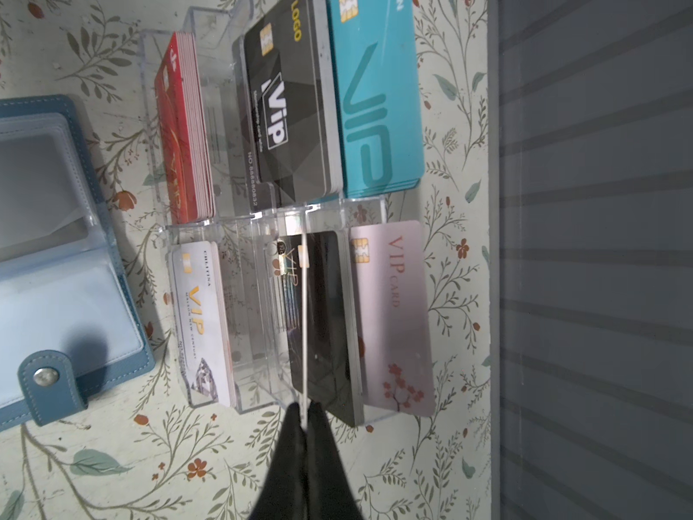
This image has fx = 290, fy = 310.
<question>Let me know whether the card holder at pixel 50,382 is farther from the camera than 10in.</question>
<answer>No.</answer>
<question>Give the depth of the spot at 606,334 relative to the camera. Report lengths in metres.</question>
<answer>Looks like 0.306m.</answer>
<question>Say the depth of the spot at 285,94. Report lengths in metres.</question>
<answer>Looks like 0.134m.</answer>
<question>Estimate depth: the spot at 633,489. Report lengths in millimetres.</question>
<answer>It's roughly 297mm from the lens.</answer>
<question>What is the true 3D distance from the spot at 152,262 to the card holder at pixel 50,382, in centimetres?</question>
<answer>Somewhere around 7.5cm.</answer>
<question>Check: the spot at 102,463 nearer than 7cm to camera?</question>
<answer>No.</answer>
